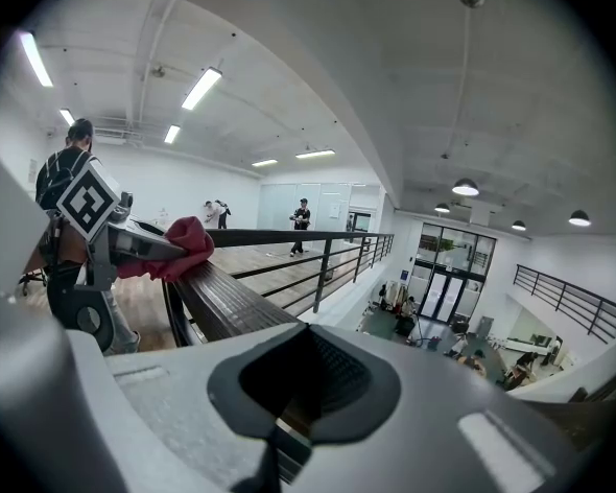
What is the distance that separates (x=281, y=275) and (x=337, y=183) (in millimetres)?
3439

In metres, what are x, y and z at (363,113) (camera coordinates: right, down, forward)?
(0.553, -1.337, 1.253)

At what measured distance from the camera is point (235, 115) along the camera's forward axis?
323.8 centimetres

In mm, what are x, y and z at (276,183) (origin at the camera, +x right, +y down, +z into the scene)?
(-1299, -2579, 6106)

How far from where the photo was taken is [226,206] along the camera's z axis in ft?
19.020

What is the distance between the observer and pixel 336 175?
15.665 ft

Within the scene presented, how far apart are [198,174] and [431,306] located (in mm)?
11011

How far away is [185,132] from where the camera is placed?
12.009 feet

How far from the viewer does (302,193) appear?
215.42 inches

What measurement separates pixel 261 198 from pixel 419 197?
22.034 ft

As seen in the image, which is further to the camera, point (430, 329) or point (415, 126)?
point (430, 329)

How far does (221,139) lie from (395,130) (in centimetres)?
544.7

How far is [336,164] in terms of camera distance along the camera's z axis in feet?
15.677

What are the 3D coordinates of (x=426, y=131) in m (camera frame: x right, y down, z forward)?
(2.620, -2.582, 2.529)

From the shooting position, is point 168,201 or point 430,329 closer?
point 168,201

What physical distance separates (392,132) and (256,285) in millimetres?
3531

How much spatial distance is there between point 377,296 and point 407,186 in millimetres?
5118

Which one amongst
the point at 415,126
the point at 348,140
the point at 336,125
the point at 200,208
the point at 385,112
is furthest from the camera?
the point at 200,208

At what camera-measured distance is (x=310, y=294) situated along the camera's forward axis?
1417 mm

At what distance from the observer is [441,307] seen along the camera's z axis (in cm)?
560.3

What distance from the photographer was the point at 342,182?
466.0 cm

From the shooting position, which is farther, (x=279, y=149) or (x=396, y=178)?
(x=279, y=149)

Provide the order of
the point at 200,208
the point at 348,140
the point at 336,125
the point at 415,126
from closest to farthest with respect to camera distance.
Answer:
the point at 415,126, the point at 336,125, the point at 348,140, the point at 200,208
